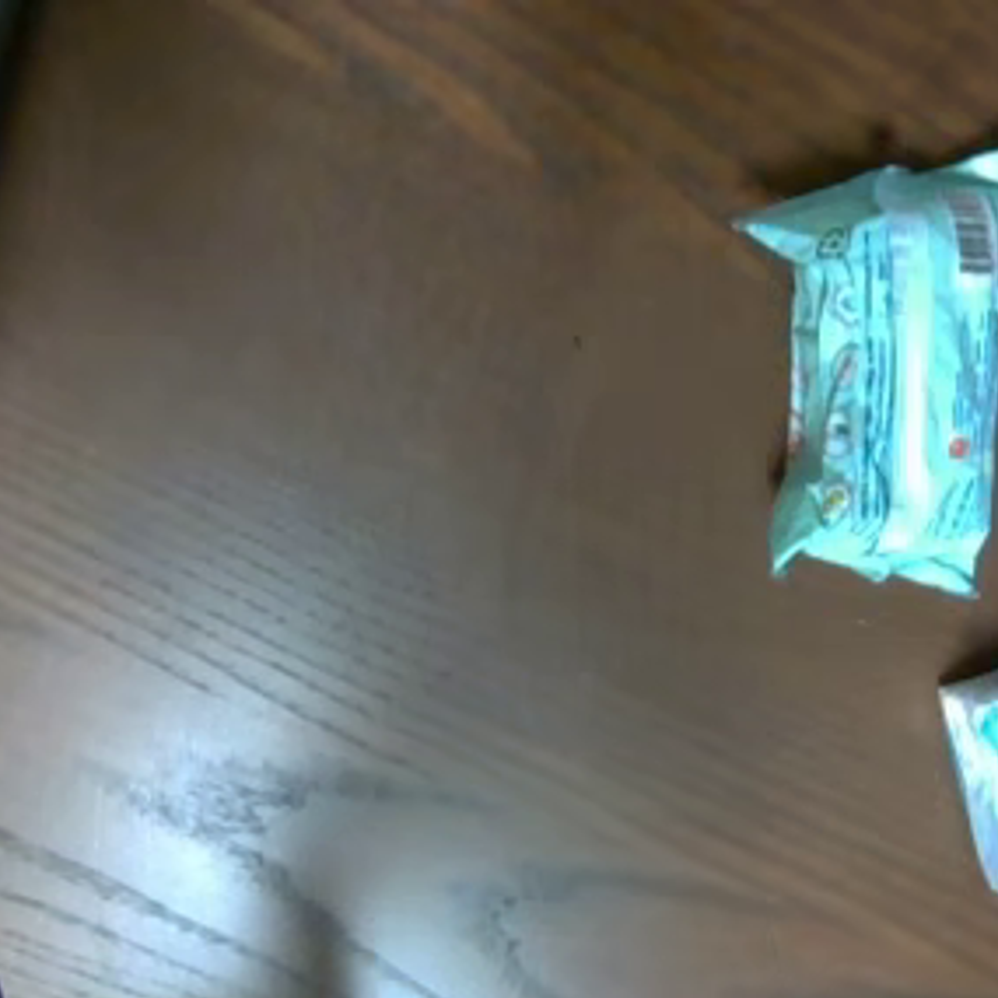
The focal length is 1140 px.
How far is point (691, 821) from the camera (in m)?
0.370
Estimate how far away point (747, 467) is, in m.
0.346
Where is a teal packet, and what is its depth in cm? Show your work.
Location: (887, 243)
Edges: (848, 566), (883, 168)
Size in the image = sqrt((883 - 848)**2 + (566 - 168)**2) = 400 px
Physical size ~ 10.8 cm
Distance = focal length * physical size / size in the image = 1140 * 10.8 / 400 = 30.8 cm
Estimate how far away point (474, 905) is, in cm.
37.1
